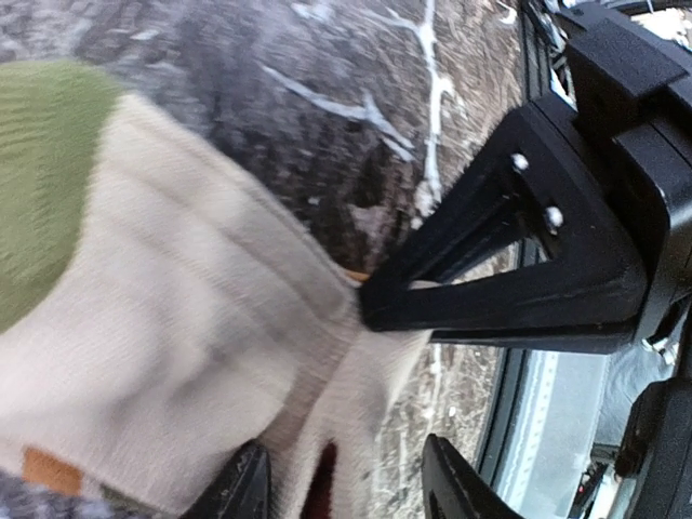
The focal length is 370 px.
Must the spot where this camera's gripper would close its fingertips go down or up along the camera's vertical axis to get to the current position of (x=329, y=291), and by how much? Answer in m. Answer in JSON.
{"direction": "up", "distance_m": 0.043}

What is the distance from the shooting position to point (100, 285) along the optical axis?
0.222ft

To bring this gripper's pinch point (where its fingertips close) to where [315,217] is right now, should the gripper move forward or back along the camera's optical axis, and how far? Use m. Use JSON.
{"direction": "forward", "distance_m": 0.023}

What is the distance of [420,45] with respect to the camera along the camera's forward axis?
0.152m

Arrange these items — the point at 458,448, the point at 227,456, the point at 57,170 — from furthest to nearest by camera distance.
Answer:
the point at 458,448, the point at 227,456, the point at 57,170

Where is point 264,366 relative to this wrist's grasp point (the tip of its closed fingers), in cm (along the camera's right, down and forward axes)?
(-2.1, -2.4, 0.4)

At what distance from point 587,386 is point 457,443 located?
13.31 inches

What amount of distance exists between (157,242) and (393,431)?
0.115 meters

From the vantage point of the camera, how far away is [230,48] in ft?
0.305

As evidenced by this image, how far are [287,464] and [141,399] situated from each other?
0.162 feet

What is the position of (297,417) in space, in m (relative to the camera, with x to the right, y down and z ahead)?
(-0.011, 0.045, 0.100)

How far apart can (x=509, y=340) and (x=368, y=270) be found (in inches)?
2.26

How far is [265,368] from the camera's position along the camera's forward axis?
0.095m

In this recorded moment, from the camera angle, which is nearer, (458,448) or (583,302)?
(583,302)

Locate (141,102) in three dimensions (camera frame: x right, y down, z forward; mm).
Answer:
(-47, -38, 75)

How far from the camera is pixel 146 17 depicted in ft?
0.249

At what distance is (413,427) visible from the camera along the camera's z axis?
0.148 m

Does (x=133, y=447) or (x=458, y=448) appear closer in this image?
(x=133, y=447)

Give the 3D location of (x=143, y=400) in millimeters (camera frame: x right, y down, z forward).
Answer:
(-42, 30, 69)

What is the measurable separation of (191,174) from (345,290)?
2.21 inches

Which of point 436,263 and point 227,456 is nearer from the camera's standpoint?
point 227,456

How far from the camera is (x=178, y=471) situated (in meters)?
0.073

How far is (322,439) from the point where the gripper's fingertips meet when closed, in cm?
1.3

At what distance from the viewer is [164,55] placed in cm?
8.1

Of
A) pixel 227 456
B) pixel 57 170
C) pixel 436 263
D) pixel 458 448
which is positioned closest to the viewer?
pixel 57 170

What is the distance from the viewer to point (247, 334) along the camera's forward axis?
0.300 ft

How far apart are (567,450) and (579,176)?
1.418ft
